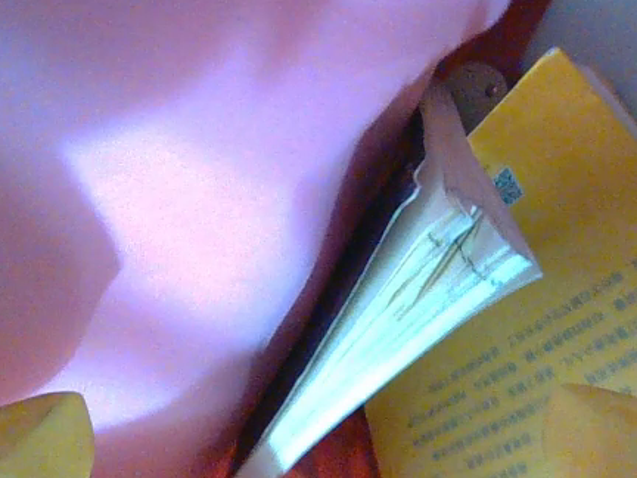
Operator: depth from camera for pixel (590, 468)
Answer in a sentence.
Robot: The z-distance from the camera to pixel (590, 468) is 0.083 meters.
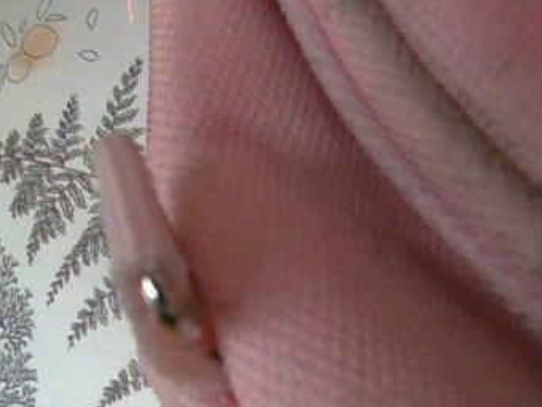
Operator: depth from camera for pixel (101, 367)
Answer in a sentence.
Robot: The z-distance from the camera to pixel (101, 367) is 0.143 meters.
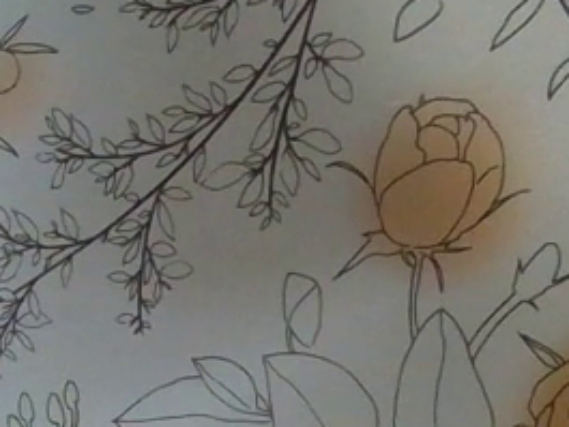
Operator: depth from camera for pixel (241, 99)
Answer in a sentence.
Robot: The z-distance from the camera to pixel (241, 99) is 0.113 meters.
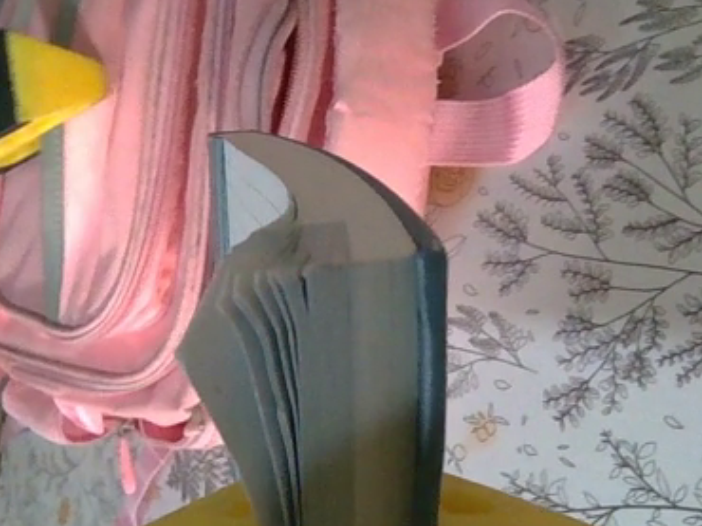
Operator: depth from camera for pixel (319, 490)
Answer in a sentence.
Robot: The z-distance from the camera to pixel (319, 490) is 0.061 meters.
